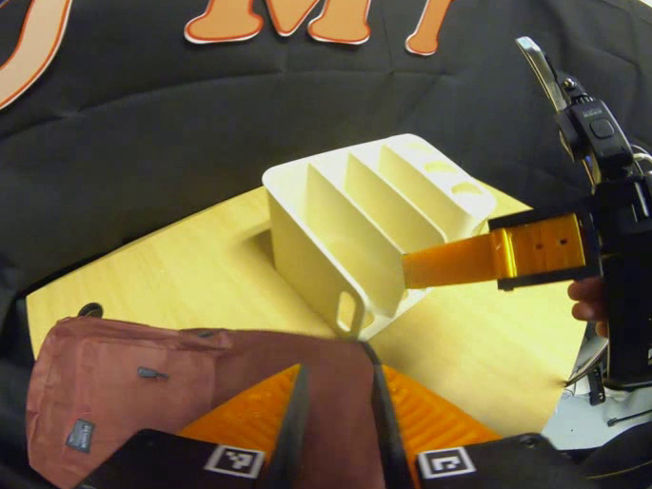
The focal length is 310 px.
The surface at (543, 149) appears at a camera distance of 959 mm.
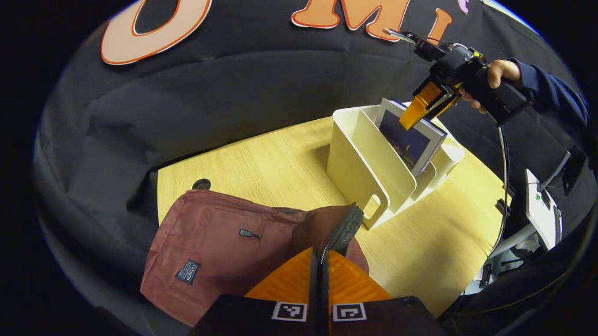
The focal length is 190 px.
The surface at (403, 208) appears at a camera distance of 416 mm.
